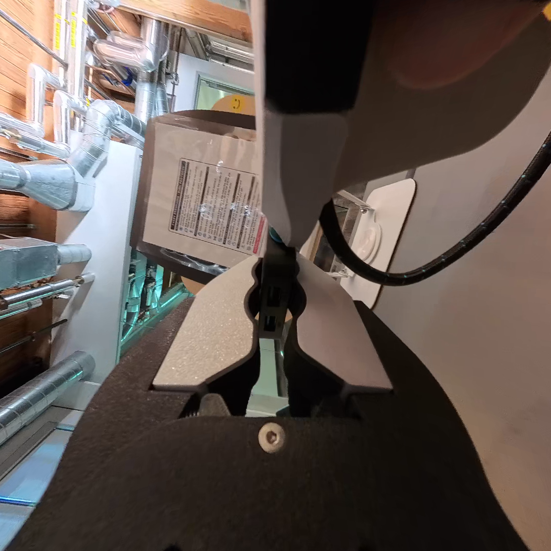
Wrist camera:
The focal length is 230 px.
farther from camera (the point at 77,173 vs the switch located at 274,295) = The point at 77,173.
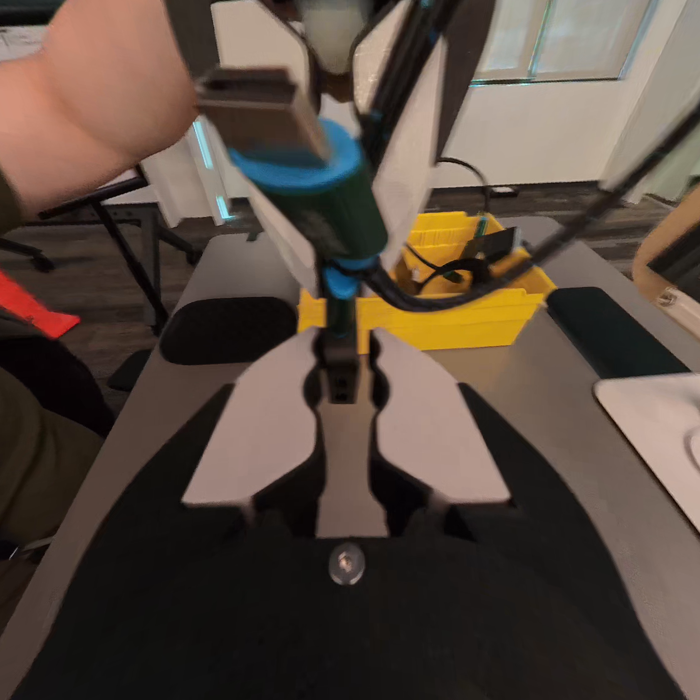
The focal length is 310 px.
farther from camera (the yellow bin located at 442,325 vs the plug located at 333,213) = The yellow bin.
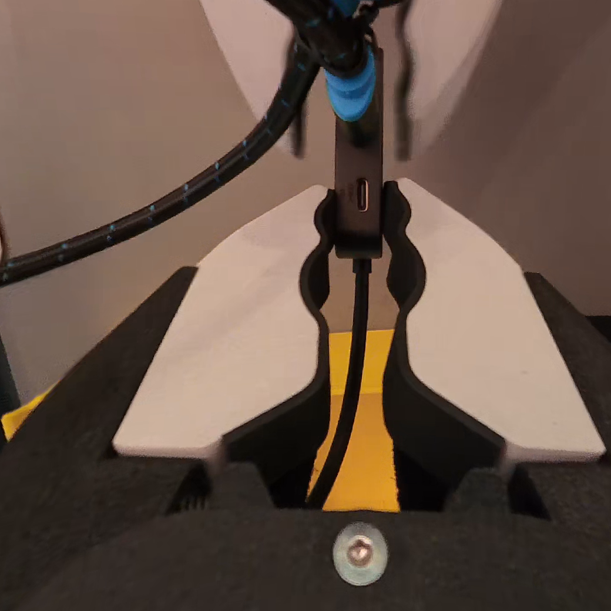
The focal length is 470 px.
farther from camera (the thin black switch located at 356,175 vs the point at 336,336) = The point at 336,336.
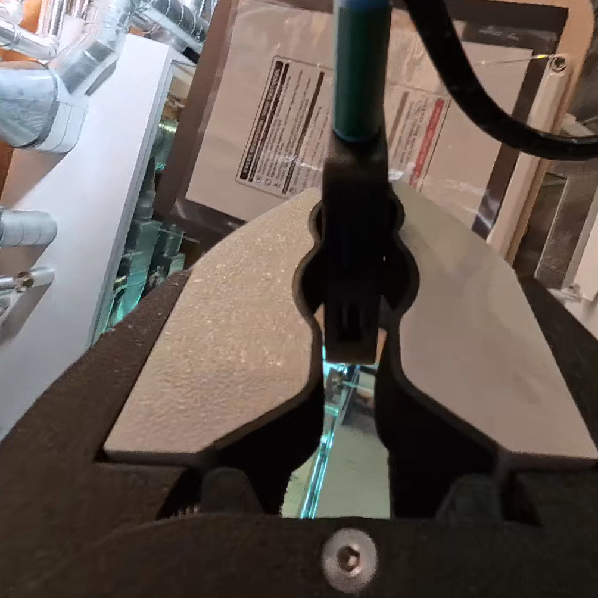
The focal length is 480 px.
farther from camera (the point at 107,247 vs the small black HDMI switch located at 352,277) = The point at 107,247.
